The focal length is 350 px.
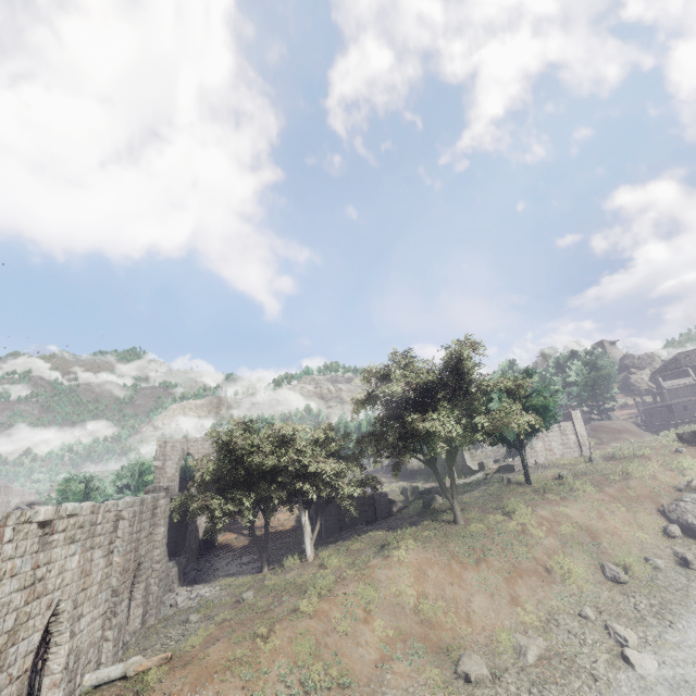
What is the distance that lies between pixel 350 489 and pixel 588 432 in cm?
3961

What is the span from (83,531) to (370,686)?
1154 centimetres

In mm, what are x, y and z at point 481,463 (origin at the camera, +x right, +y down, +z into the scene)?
(15659, 13614, 40906)

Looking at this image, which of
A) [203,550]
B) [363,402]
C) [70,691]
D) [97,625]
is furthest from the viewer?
[203,550]

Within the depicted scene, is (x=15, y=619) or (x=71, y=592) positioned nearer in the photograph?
(x=15, y=619)

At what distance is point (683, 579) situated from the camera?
17969 mm

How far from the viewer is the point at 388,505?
3127 centimetres

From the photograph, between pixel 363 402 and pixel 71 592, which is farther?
pixel 363 402

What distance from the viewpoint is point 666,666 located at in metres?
13.1

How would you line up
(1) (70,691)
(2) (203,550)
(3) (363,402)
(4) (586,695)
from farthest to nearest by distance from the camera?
(2) (203,550) > (3) (363,402) > (4) (586,695) > (1) (70,691)

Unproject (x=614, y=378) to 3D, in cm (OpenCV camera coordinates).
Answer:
(5270, 612, 6869)

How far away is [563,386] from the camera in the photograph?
78.2 m

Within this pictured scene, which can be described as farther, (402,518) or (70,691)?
(402,518)

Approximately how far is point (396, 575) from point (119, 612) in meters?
12.2

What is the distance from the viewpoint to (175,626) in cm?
1648

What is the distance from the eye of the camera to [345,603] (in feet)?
50.7

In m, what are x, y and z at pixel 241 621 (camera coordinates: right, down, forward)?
(-4.55, 11.74, 14.94)

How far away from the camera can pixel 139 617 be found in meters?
17.4

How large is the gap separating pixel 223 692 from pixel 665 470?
3212cm

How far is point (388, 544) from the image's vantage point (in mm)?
20953

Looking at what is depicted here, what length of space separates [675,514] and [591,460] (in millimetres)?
9370

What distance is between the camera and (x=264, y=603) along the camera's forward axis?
16.3 meters

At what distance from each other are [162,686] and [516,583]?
15.7 metres
